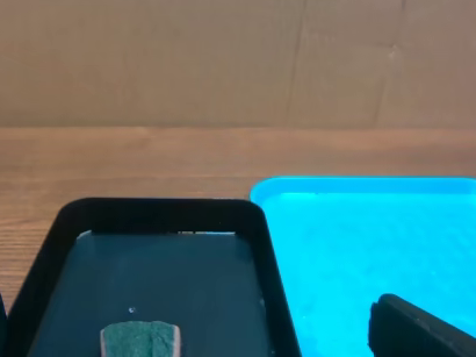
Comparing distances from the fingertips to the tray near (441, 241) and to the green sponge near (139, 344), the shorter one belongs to the green sponge.
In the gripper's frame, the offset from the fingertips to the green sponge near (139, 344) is 1.2 inches to the left, 5.0 inches down and 3.8 inches forward.
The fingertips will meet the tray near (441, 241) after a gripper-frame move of 9.7 inches to the right, 5.7 inches down and 9.0 inches forward.
